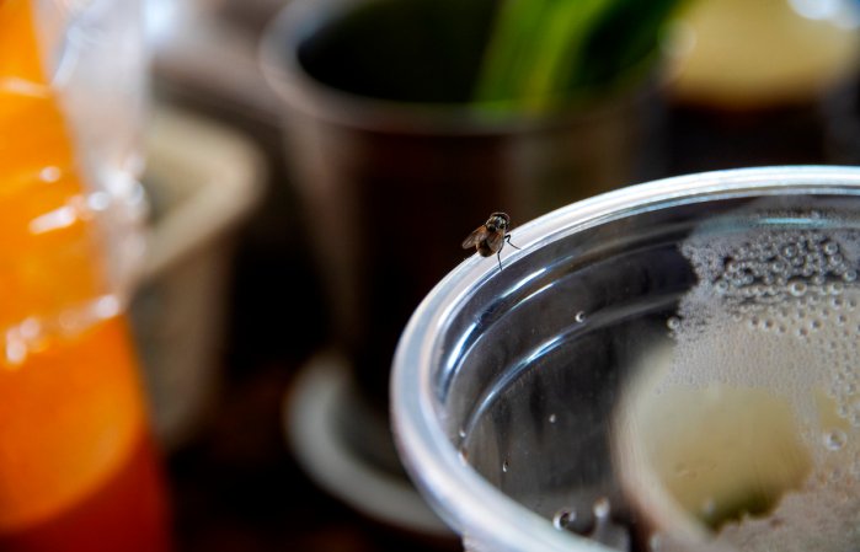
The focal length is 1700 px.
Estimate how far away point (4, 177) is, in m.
0.314
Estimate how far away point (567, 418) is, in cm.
27.8
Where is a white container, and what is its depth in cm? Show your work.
Location: (188, 261)
Edges: (171, 448), (203, 118)
Size in pixels = sqrt((203 - 171)^2 + (448 - 118)^2) = 332 px
Actual size: about 8.5 cm
Depth = focal length * actual size / size in pixels = 1700 * 8.5 / 332 = 43.5 cm
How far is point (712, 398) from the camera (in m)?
0.283
